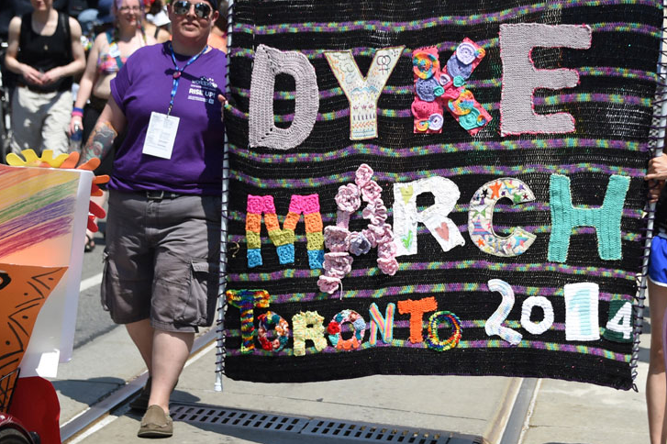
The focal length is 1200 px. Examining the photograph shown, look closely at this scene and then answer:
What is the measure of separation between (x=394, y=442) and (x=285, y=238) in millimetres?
1097

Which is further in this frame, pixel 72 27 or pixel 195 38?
pixel 72 27

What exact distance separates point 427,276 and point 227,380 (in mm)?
1747

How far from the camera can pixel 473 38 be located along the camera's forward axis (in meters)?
5.04

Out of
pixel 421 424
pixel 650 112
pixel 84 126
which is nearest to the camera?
pixel 650 112

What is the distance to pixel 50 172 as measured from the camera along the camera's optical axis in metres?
3.43

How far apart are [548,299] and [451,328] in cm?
44

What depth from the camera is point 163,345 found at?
5.52 metres

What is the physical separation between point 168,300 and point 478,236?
1.45 meters

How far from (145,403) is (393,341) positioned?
1312 mm

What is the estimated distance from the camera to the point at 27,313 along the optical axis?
3.32 metres

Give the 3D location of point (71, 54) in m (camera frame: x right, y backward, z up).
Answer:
(-2.10, -9.76, 1.34)

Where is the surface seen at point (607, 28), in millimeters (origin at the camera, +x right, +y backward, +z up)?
(1114, -4793, 786)

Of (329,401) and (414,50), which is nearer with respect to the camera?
(414,50)

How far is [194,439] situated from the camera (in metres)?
5.45

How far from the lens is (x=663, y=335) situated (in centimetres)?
459

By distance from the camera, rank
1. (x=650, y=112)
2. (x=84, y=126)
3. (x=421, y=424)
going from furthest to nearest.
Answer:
(x=84, y=126) > (x=421, y=424) > (x=650, y=112)

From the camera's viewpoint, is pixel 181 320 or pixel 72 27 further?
pixel 72 27

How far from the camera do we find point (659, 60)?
4701 mm

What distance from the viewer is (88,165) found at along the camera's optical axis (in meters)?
3.80

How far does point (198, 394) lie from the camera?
621 cm

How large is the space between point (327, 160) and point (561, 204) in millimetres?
1052

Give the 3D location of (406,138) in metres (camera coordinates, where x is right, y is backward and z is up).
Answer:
(0.32, -5.17, 0.36)
